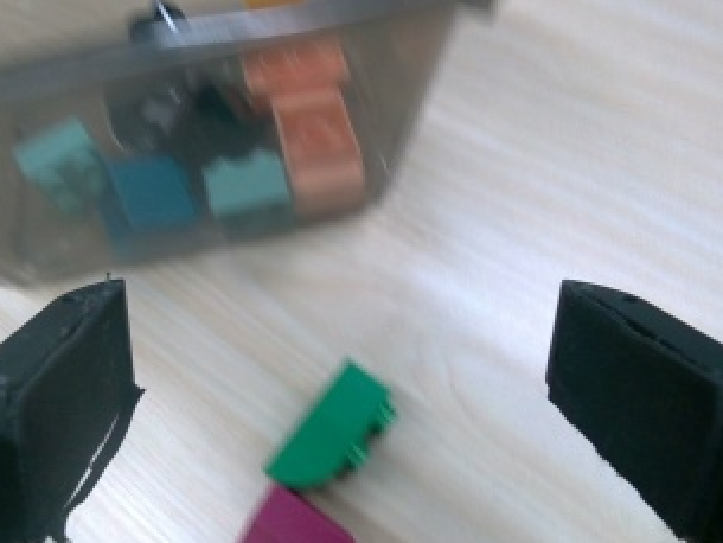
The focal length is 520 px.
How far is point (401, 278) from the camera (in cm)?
22.6
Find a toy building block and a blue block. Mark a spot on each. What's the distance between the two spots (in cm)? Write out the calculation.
Toy building block: at (349, 416), depth ≈ 17.3 cm
Blue block: at (148, 179), depth ≈ 17.0 cm
Gap across the image ≈ 10.4 cm
Depth gap = 17.3 − 17.0 = 0.3 cm
Straight-line distance = √(gap across the image² + depth gap²) = √(10.4² + 0.3²) = 10.4 cm
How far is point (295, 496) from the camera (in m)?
0.164
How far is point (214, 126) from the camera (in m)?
0.160
